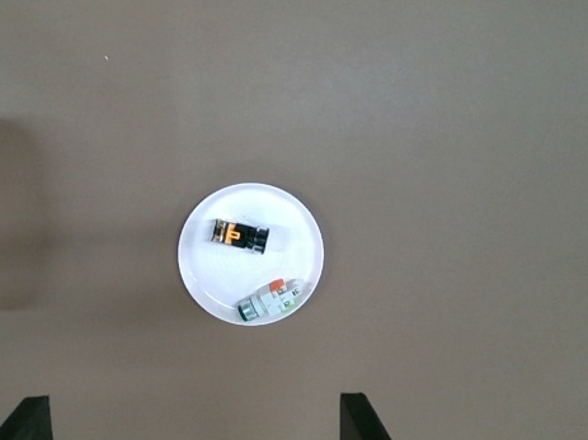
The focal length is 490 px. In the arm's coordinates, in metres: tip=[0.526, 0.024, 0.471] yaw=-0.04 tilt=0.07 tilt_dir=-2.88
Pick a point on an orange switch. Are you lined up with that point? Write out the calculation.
Orange switch: at (241, 236)
Going straight down, the gripper lands at: (238, 223)
Offset right in the picture ≈ 0.004 m
Offset up in the picture ≈ -0.015 m
Picture right, in the arm's axes = (cos(yaw), sin(yaw)) = (cos(-0.04), sin(-0.04)) = (0.999, -0.040)
Picture up, in the arm's axes = (-sin(yaw), cos(yaw)) = (0.040, 0.999)
Move = offset right * picture right + offset up * picture up = 0.004 * (0.999, -0.040) + (-0.015) * (0.040, 0.999) = (0.003, -0.015) m
New position = tip + move = (0.526, 0.024) + (0.003, -0.015) = (0.529, 0.009) m
Length of the move = sqrt(0.003^2 + (-0.015)^2) = 0.015 m
Lined up (within 0.02 m)? 0.015 < 0.02, so yes
